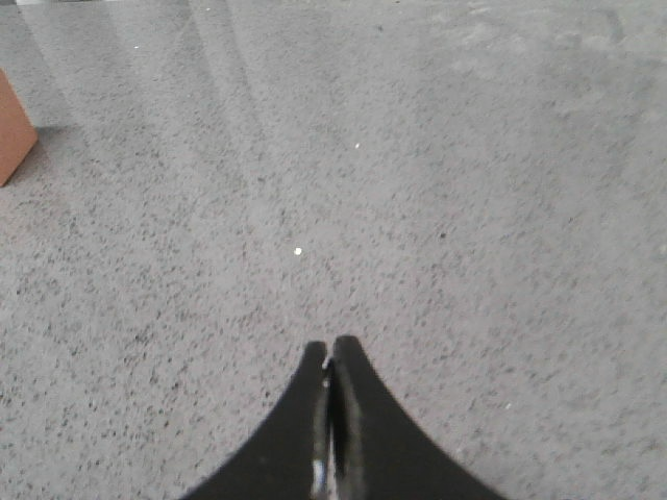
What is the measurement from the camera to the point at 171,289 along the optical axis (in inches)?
10.78

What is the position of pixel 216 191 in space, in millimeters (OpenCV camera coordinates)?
(-74, -30, 334)

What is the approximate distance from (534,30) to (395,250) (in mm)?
322

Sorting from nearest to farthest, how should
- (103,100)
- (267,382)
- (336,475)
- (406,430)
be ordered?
(406,430) → (336,475) → (267,382) → (103,100)

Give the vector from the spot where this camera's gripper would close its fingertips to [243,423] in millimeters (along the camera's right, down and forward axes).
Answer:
(-39, 46, 99)

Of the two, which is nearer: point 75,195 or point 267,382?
point 267,382

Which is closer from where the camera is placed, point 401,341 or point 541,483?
point 541,483

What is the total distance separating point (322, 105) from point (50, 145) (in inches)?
8.16

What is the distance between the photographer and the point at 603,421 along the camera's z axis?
0.682 ft

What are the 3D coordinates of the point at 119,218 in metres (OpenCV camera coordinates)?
(-0.131, -0.012, 0.320)

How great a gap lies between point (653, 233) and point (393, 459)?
0.274 metres

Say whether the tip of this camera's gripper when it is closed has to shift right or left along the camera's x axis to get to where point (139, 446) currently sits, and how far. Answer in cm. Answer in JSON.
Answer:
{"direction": "left", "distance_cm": 8.1}

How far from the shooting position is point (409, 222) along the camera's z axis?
0.989ft

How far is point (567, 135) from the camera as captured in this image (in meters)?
0.356

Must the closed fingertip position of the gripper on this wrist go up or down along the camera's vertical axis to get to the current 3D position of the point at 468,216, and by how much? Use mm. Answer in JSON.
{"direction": "up", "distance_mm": 45}

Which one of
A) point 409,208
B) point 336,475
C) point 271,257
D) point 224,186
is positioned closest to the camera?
point 336,475

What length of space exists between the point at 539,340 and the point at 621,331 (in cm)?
3.8

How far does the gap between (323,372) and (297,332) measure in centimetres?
15.4

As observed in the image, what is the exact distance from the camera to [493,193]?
31.6cm

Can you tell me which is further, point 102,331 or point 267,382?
point 102,331

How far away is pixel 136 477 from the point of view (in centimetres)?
20.2

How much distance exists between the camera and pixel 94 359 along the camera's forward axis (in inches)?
9.61

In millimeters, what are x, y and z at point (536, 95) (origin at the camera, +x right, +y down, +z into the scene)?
(159, -110, 398)

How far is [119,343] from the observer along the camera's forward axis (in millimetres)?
250

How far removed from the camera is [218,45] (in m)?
0.506

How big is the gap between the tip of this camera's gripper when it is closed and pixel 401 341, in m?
0.129

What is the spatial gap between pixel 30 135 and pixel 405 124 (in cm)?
27.8
